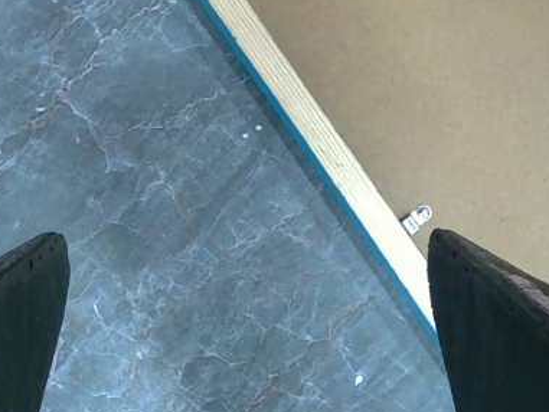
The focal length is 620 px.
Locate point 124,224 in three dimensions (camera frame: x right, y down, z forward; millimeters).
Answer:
(-71, 8, 292)

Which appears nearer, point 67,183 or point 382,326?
point 67,183

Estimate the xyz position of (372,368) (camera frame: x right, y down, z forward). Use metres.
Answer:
(0.048, 0.079, 0.312)

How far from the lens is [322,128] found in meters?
0.284

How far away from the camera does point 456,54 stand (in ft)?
0.975

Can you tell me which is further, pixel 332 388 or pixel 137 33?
pixel 332 388

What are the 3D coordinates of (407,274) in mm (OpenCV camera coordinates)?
(61, 31, 294)

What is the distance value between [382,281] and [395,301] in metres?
0.012

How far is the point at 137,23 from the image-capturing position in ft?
0.941

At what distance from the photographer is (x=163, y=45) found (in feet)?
0.948

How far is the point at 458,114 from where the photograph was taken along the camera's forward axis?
300 millimetres

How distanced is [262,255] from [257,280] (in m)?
0.012

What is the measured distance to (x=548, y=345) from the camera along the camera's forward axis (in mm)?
92

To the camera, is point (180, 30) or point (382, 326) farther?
point (382, 326)

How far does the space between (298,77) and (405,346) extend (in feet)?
0.465

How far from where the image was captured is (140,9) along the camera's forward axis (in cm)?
28.7

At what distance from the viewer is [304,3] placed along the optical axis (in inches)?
11.30

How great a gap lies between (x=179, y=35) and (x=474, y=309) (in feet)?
0.702

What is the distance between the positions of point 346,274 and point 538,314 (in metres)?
0.212

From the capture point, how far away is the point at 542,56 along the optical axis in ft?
0.992
